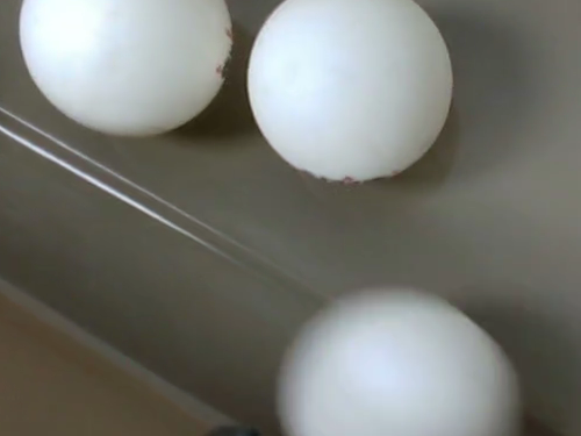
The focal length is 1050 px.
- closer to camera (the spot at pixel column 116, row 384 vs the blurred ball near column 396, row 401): The blurred ball near column 396, row 401
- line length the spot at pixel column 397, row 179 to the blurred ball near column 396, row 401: 5.8 cm
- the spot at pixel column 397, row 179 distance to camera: 22.4 cm
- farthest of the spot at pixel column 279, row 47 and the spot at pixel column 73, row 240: The spot at pixel column 73, row 240
